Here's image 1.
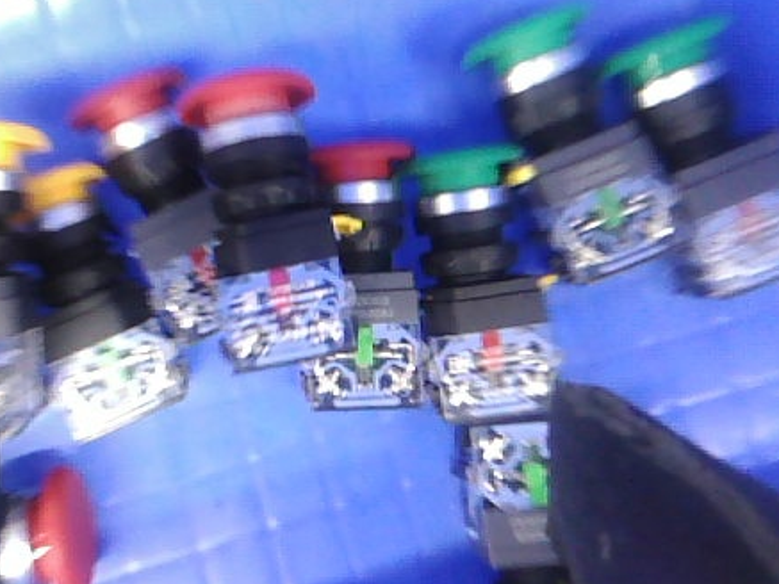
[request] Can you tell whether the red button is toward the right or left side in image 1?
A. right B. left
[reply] B
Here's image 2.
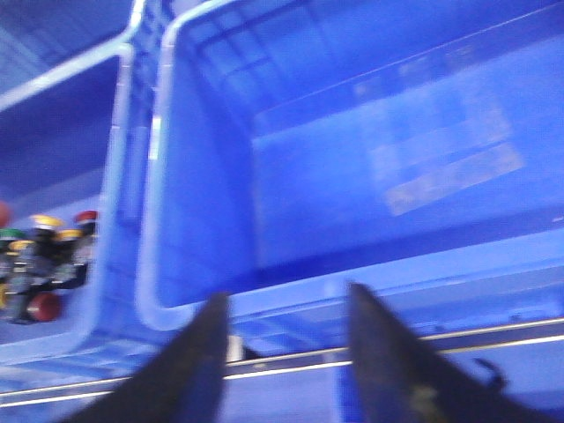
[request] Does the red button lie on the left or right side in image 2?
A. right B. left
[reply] B
